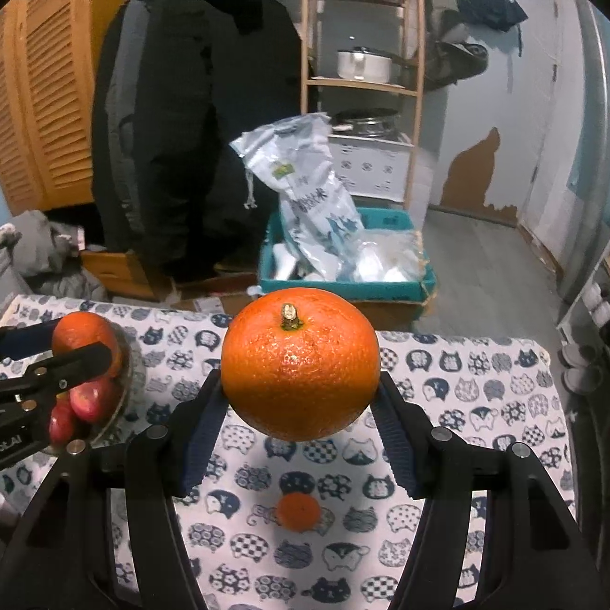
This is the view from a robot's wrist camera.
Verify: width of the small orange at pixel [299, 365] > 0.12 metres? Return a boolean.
false

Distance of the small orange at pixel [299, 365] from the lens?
approx. 0.088 metres

